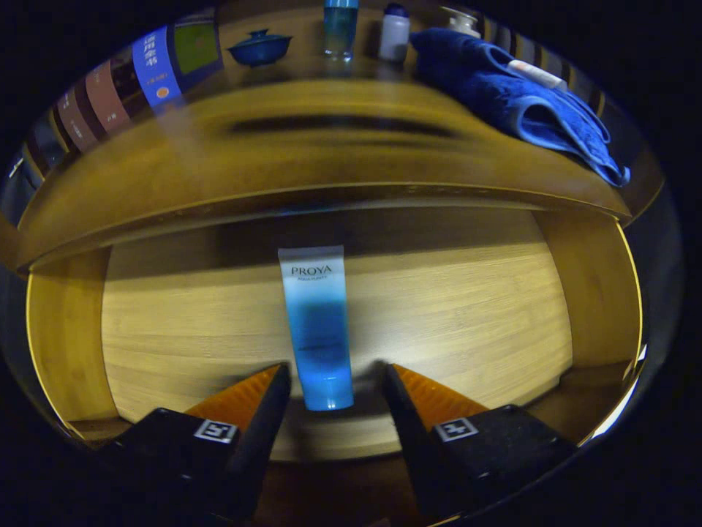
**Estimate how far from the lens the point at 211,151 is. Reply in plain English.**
The camera is 6.7 centimetres from the point at 211,151.

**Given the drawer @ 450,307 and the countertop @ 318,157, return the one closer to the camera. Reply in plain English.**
the countertop

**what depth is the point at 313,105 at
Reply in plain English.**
Looks like 8.4 centimetres.

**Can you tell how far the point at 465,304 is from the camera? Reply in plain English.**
Around 16.9 centimetres.

